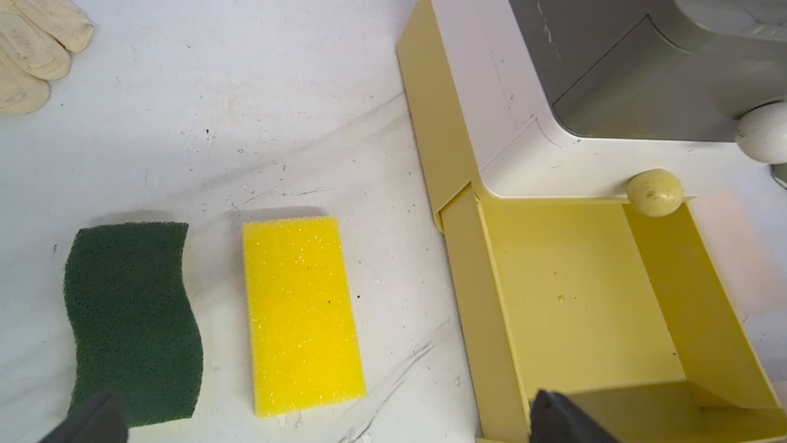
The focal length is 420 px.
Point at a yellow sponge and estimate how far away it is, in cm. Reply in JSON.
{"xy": [307, 366], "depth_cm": 26.1}
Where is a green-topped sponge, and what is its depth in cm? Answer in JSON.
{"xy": [137, 335], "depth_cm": 24.5}
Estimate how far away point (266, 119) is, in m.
0.356
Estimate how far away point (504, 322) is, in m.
0.264
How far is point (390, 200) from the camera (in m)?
0.350
